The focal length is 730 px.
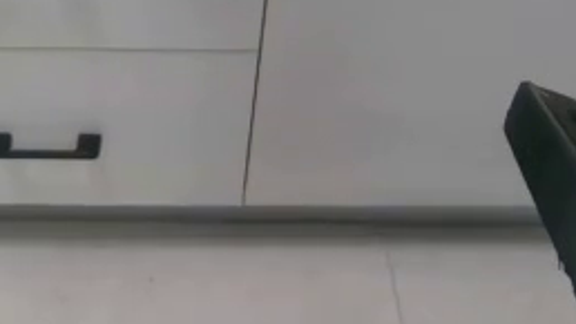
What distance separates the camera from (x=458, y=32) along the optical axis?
0.594 metres

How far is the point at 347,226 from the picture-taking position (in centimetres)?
89.1

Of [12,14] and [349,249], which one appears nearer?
[12,14]

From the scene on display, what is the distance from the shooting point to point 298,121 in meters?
0.663

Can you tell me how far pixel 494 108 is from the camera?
67.1cm

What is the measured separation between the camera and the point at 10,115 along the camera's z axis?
619 millimetres

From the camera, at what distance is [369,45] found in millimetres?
595

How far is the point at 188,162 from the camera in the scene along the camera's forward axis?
0.695 m

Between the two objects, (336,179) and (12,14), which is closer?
(12,14)

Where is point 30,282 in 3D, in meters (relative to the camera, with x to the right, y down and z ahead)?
(-0.287, 0.134, 0.782)

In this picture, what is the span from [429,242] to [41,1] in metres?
0.552

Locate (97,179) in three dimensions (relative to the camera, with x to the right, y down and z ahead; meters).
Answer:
(-0.190, 0.018, 0.705)

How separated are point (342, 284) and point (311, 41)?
0.351m

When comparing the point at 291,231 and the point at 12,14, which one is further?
the point at 291,231

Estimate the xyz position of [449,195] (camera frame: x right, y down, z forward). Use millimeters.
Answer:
(162, 34, 778)

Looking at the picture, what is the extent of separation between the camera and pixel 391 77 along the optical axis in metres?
0.627

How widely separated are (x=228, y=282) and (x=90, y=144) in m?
0.256

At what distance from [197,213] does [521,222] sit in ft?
1.289

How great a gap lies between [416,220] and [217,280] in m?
0.251

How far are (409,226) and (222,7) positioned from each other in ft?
1.464

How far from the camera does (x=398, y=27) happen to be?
1.912ft
